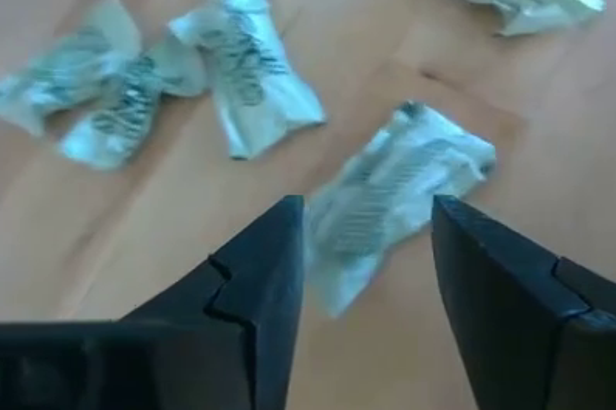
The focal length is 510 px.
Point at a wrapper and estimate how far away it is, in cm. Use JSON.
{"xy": [424, 160], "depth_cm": 12.6}
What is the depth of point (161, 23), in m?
0.17
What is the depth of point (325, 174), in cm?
14.0
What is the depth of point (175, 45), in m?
0.16
